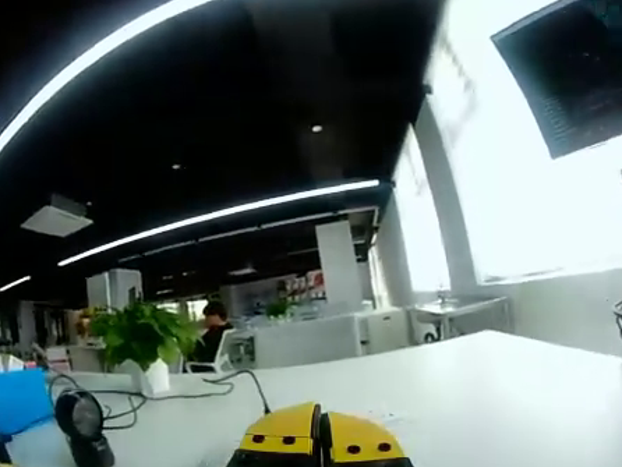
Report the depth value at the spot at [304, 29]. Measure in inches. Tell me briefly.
The spot at [304, 29] lies at roughly 71.8 in from the camera.

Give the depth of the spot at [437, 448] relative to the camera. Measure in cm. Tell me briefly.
In camera coordinates, the spot at [437, 448] has a depth of 29.0 cm.

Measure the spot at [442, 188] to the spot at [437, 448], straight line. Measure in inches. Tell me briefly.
The spot at [442, 188] and the spot at [437, 448] sit about 95.0 in from each other.

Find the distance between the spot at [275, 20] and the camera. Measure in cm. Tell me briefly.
Relative to the camera, the spot at [275, 20] sits at a depth of 170.2 cm.

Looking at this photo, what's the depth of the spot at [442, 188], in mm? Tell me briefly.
The range from the camera to the spot at [442, 188] is 2386 mm.

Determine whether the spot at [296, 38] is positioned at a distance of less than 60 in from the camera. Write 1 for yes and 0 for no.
0

